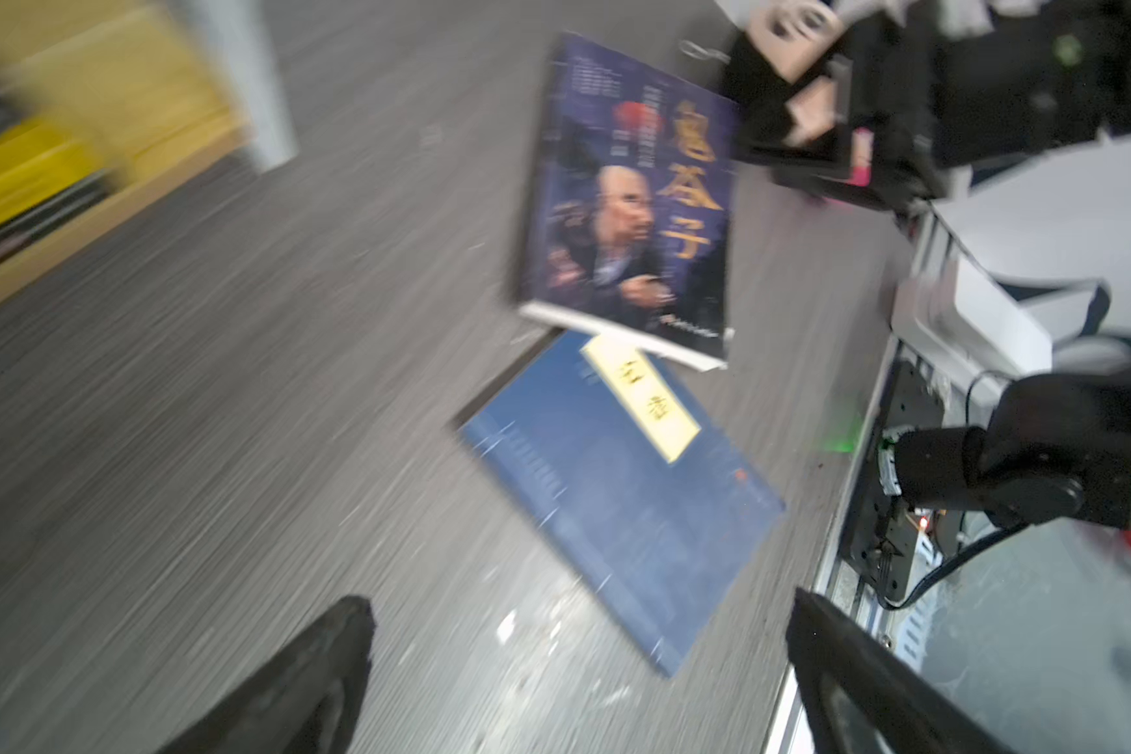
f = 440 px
Q: Depth to the book at 598,440, please. Roughly is fine. Spell it out.
A: Twenty-six centimetres.
Q: Measure the width of the book at 598,440 from the image. Roughly is fine. Spell it out.
A: Eighteen centimetres.
